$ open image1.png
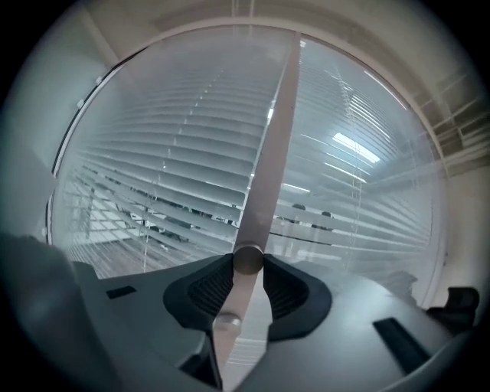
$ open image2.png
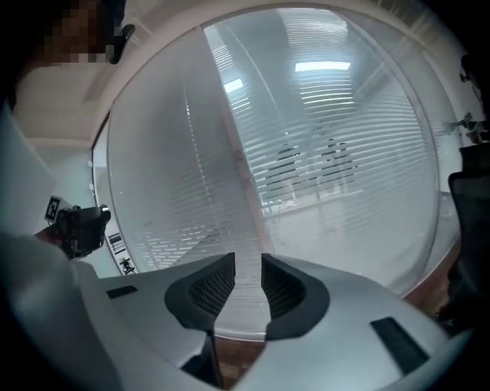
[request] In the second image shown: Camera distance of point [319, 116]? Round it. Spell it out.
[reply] twenty-nine centimetres
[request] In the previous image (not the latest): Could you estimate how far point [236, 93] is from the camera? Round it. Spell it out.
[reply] sixteen centimetres
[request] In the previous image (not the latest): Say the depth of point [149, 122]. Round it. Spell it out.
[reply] sixteen centimetres
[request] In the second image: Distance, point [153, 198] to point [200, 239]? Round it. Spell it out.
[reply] thirty-two centimetres
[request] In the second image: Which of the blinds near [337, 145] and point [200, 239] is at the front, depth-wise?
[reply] the blinds near [337, 145]
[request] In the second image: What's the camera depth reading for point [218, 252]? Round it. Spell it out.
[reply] forty-three centimetres
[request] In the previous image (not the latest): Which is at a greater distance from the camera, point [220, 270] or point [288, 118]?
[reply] point [288, 118]
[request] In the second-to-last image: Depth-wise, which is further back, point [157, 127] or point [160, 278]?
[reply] point [157, 127]
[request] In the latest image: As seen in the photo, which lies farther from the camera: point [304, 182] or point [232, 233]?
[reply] point [232, 233]
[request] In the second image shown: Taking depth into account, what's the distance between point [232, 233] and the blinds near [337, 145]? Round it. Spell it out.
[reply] forty-six centimetres
